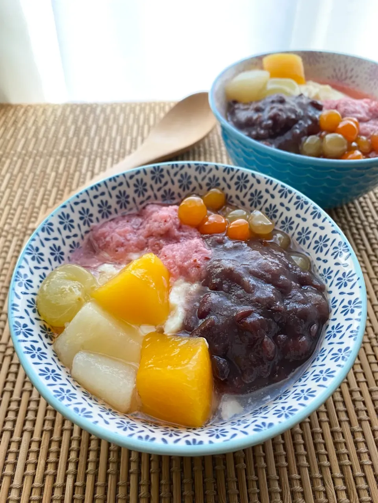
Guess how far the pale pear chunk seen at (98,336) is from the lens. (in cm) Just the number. 22.6
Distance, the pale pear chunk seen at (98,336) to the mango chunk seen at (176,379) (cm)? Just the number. 3.9
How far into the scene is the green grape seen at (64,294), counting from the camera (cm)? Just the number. 23.3
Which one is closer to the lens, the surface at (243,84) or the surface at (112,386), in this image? surface at (112,386)
